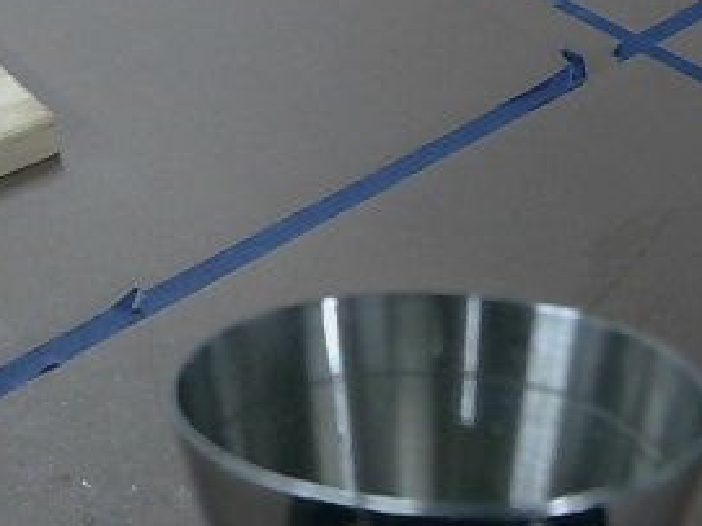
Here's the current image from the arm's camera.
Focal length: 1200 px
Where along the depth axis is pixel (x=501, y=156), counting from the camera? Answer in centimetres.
45.7cm.

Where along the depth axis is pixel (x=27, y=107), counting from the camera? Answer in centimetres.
43.7cm.

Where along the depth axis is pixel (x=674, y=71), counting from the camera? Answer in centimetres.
50.7cm.

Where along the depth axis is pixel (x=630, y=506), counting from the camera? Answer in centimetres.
9.8cm.

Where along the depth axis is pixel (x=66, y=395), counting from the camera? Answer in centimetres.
35.8cm.

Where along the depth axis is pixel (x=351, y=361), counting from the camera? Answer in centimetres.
13.6cm.

